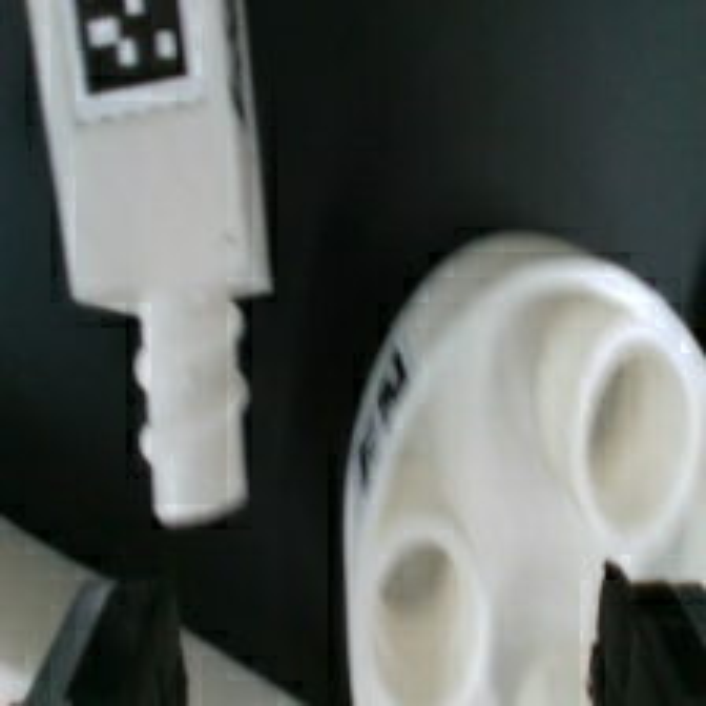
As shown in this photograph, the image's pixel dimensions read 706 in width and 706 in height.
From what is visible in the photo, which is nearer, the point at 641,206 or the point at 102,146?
the point at 102,146

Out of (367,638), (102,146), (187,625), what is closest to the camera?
(102,146)

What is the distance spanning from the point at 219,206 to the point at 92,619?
53 mm

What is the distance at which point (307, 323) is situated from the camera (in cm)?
13.9

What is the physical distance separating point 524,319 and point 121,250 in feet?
0.321

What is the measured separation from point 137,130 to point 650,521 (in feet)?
0.434

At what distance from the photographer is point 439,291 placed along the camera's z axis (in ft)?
0.444

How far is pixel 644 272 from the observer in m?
0.144

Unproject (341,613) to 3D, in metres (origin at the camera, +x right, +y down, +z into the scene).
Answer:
(-0.005, 0.045, 0.151)

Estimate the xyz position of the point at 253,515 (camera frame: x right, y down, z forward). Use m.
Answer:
(-0.030, 0.028, 0.145)

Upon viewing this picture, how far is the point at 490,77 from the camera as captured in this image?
134mm

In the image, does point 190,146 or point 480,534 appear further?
point 480,534

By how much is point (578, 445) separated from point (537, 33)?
0.204 feet

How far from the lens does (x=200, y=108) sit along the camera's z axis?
104mm

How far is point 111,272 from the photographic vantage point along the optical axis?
0.107 m

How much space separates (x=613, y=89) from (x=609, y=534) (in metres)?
0.067

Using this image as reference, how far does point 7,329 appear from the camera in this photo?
0.134 meters

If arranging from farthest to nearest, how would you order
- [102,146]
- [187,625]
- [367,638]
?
[187,625] → [367,638] → [102,146]

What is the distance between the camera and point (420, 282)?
0.459 feet

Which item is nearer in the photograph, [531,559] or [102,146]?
[102,146]

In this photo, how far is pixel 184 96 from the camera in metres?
0.103

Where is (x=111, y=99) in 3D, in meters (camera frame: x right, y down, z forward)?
(-0.050, -0.029, 0.102)
